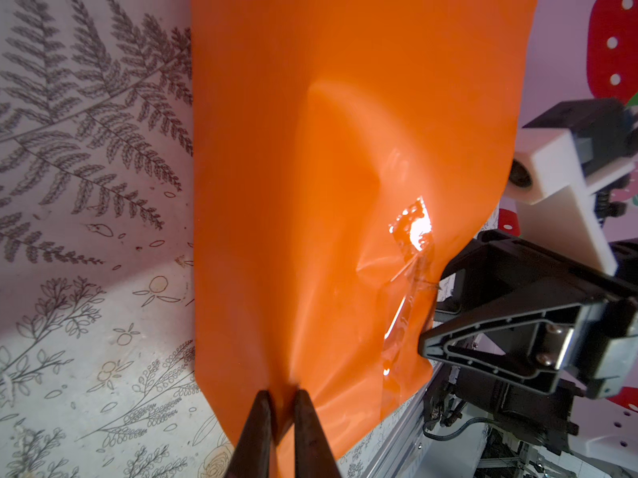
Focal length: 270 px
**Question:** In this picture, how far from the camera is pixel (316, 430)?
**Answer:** 7.2 cm

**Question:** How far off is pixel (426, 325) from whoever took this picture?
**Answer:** 17.4 cm

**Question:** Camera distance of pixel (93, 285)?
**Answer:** 10.2 cm

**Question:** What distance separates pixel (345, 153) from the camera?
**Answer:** 7.8 cm

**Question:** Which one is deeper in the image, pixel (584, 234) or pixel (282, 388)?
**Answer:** Pixel (584, 234)

